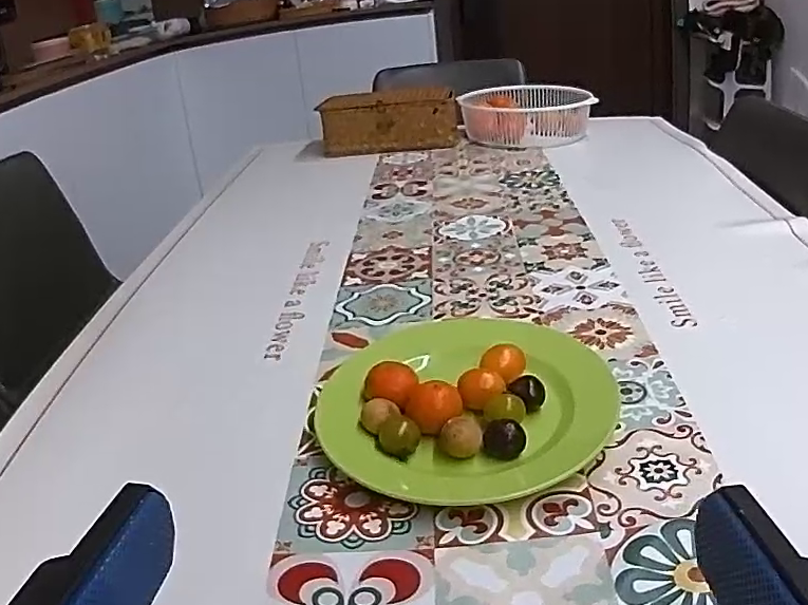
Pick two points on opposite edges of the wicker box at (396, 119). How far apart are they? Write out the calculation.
True span ~ 25.5 cm
Edge pixels: (323, 126), (457, 115)
Span in pixels = sqrt((457 - 323)**2 + (126 - 115)**2) = 134 px
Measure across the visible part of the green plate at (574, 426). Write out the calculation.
True span ~ 21.9 cm
Edge pixels: (315, 412), (618, 412)
Span in pixels = 618 - 315 = 303 px
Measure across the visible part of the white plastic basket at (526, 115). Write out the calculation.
True span ~ 23.6 cm
Edge pixels: (462, 116), (588, 116)
Span in pixels = 588 - 462 = 126 px
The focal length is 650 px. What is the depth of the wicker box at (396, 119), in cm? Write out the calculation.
Depth = focal length * true span / span in pixels = 650 * 25.5 / 134 = 123.7 cm
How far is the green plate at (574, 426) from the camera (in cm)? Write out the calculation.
Depth = focal length * true span / span in pixels = 650 * 21.9 / 303 = 47.0 cm
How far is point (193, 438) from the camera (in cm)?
48.3
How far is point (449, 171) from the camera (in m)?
1.05
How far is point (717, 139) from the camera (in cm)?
104.8
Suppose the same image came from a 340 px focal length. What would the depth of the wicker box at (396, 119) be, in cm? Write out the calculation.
Depth = focal length * true span / span in pixels = 340 * 25.5 / 134 = 64.7 cm
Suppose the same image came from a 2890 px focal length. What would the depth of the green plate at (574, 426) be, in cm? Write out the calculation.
Depth = focal length * true span / span in pixels = 2890 * 21.9 / 303 = 208.9 cm
